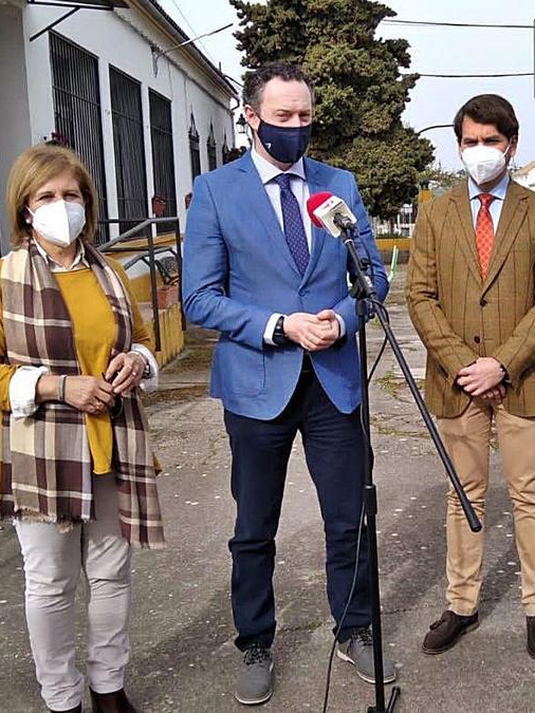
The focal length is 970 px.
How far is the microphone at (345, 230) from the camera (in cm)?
255.9
